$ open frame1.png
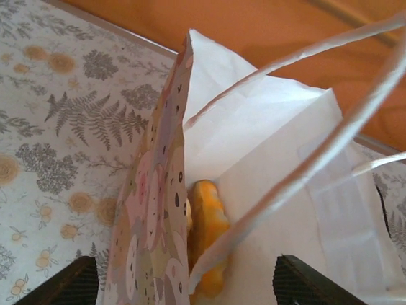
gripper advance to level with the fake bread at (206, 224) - 17.5 cm
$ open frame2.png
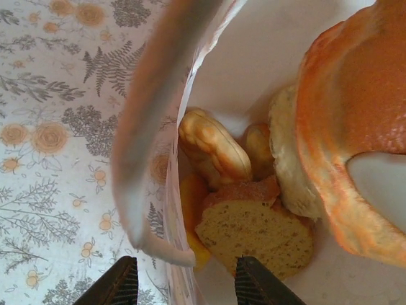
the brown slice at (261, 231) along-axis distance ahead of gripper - 13.6 cm
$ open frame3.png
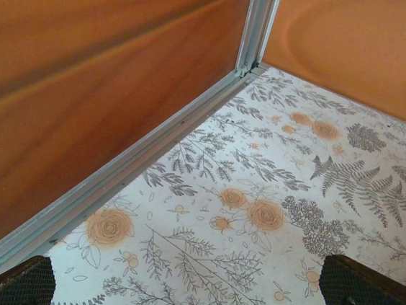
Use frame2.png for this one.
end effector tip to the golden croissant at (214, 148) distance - 17.8 cm
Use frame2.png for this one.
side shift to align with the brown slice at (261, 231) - right by 6.9 cm
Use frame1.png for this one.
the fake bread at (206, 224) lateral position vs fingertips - right by 2.3 cm
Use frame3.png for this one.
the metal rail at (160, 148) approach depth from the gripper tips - 28.2 cm
